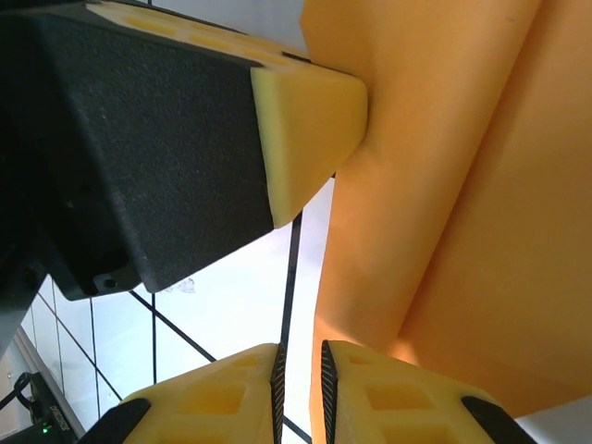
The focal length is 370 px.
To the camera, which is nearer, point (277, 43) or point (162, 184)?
point (162, 184)

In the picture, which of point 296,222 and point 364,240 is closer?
point 364,240

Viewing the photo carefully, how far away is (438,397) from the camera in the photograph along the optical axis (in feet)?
0.208

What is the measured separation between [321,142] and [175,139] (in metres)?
0.032

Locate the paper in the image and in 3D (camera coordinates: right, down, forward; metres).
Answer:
(444,185), at (0.035, -0.009, 0.085)

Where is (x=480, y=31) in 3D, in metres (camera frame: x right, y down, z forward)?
(0.037, -0.039, 0.072)

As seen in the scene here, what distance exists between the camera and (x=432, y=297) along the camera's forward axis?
3.78 inches

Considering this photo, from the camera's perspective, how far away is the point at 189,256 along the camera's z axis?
7.9cm

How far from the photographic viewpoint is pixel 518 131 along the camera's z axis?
0.076 m

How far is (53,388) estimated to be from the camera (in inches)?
16.85

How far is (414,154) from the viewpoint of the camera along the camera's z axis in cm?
8.6

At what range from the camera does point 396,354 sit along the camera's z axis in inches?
4.18

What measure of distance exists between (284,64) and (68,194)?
5.1 centimetres

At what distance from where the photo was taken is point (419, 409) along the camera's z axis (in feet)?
0.199

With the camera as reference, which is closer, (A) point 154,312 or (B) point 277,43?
(B) point 277,43

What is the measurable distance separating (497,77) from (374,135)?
0.097 feet

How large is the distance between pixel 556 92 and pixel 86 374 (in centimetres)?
38.1

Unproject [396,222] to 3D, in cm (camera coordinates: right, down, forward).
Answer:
(2.5, -0.1, 9.2)
